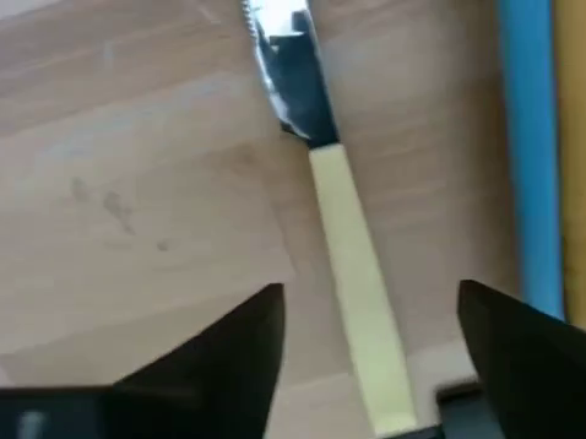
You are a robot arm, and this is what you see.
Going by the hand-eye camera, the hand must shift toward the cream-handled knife up.
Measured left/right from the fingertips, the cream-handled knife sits 2.2 cm to the left.
